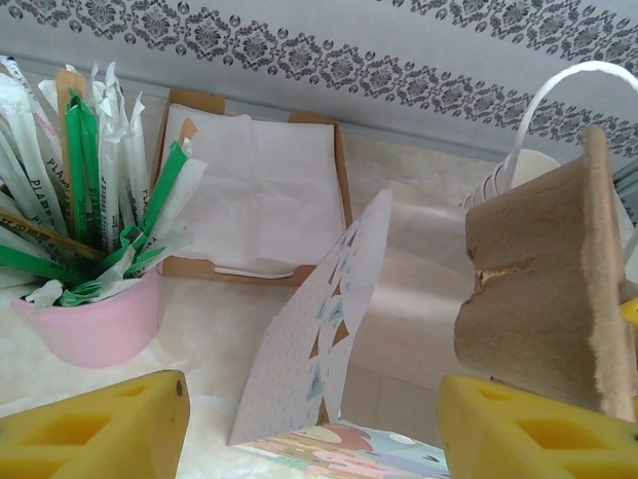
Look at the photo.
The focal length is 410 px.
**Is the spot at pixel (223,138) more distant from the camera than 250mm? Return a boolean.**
True

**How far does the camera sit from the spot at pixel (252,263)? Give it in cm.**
39.7

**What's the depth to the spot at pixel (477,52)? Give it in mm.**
550

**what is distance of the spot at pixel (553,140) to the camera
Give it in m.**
0.715

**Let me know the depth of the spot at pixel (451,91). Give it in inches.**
23.8

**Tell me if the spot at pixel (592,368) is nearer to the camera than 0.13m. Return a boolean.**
True

